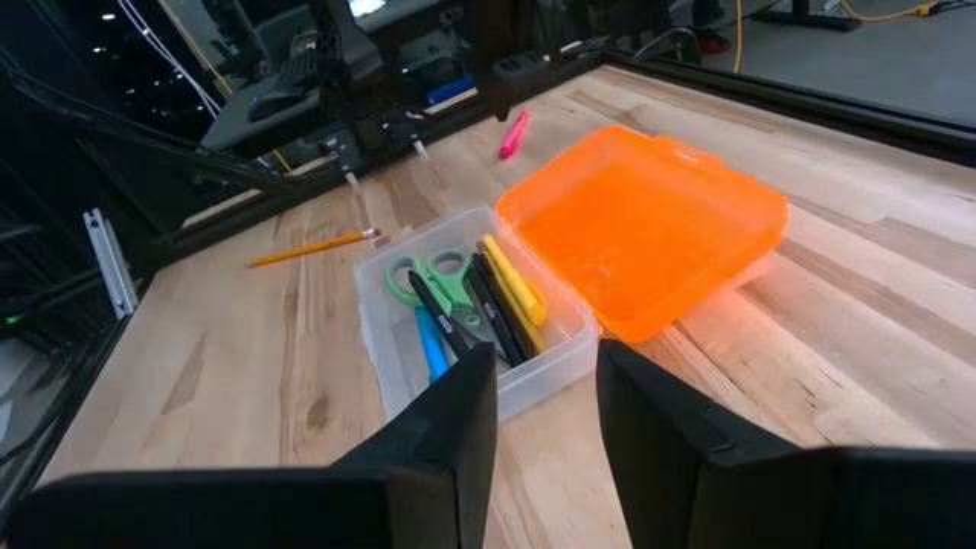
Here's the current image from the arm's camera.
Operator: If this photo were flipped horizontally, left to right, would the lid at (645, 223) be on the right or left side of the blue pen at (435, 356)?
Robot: left
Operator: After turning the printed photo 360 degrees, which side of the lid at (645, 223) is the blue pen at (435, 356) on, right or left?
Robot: left
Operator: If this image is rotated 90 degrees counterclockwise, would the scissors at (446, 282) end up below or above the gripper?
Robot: below
